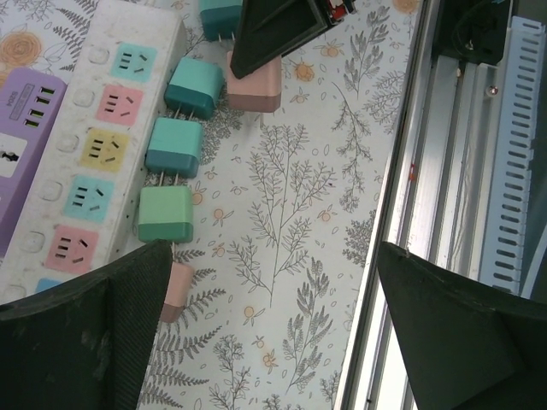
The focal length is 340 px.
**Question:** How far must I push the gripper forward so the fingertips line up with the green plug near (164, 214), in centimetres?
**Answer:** 8.6 centimetres

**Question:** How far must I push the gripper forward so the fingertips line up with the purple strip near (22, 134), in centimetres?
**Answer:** 13.7 centimetres

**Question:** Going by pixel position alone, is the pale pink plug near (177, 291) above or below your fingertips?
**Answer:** below

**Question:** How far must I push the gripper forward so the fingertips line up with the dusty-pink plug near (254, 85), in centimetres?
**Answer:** 15.7 centimetres

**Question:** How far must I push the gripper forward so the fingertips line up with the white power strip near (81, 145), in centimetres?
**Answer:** 13.1 centimetres

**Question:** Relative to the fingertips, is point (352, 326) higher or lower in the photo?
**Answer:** lower

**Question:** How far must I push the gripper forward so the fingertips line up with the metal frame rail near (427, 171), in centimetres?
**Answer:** 15.1 centimetres

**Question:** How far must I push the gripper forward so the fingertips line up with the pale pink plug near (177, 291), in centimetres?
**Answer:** 3.4 centimetres

